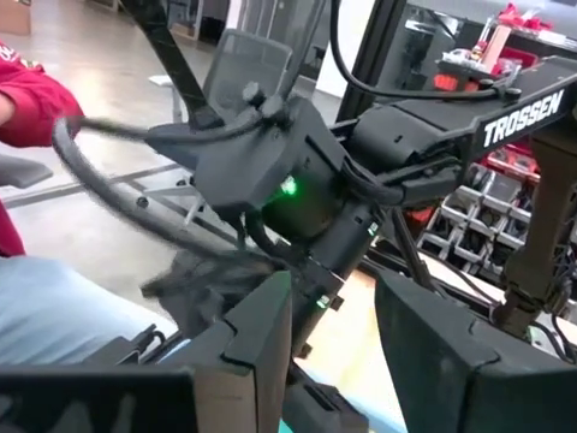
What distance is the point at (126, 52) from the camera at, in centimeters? 517.4 cm.
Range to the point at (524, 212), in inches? 77.2 in.
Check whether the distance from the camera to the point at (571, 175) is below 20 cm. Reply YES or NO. NO.
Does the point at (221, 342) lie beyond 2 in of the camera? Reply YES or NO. YES.
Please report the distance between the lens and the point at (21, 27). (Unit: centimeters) 420.0 cm.
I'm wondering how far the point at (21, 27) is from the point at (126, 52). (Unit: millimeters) 1229 mm.
